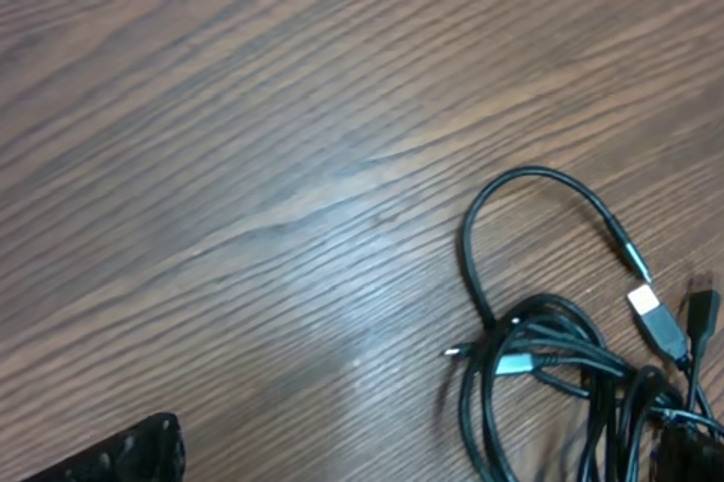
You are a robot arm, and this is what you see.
- the black plug at (x=703, y=313) distance from lens: 26 cm
- the silvery plug at (x=655, y=319) offset from the jaw tips along pointing direction: 15 cm
- left/right shift for the silvery plug at (x=655, y=319): 12 cm to the right
- L/R of the black plug at (x=703, y=313) w.r.t. gripper: right
